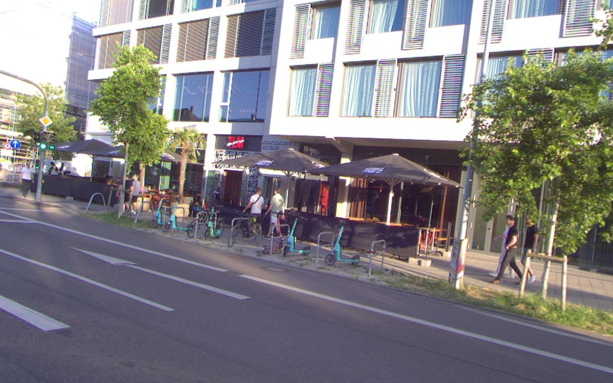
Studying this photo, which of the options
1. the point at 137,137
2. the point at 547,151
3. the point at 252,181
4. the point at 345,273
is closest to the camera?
the point at 547,151

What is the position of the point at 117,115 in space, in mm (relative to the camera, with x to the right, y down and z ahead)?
(-6962, -2682, 15807)

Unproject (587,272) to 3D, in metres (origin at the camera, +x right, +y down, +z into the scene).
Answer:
(10.26, 2.86, 15.33)

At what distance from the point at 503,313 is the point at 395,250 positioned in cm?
529

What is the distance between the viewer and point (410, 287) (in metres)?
9.64

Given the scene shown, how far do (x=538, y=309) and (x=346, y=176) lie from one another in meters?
11.1

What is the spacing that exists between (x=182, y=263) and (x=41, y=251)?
2668 mm

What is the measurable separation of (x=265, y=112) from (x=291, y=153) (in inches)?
238

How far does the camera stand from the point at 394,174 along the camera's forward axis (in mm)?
14566

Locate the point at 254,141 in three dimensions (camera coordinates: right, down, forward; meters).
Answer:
(-2.95, -2.71, 24.37)

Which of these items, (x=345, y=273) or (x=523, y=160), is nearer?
(x=523, y=160)

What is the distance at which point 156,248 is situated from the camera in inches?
436

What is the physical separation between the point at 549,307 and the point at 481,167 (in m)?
3.10

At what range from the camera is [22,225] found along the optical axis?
1185cm

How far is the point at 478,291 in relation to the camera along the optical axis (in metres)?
10.0

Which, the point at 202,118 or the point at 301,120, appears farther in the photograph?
the point at 202,118

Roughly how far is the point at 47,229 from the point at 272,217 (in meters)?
7.22

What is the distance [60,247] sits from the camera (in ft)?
30.1

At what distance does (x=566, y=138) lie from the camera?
8.23m

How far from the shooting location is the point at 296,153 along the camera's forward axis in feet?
61.5

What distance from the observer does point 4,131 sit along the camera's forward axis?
54719 mm

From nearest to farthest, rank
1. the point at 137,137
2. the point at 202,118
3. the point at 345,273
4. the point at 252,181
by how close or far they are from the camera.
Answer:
the point at 345,273
the point at 137,137
the point at 252,181
the point at 202,118

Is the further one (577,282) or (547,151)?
(577,282)
